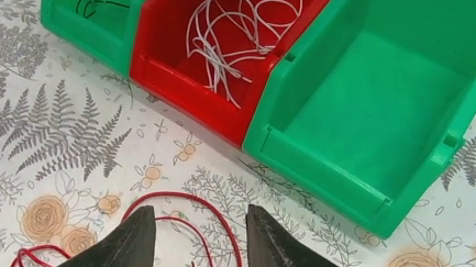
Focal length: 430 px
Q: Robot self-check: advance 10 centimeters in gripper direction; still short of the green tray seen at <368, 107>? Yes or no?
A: Yes.
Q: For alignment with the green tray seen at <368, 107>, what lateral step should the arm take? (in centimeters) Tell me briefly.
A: Close to 13.6 centimeters right.
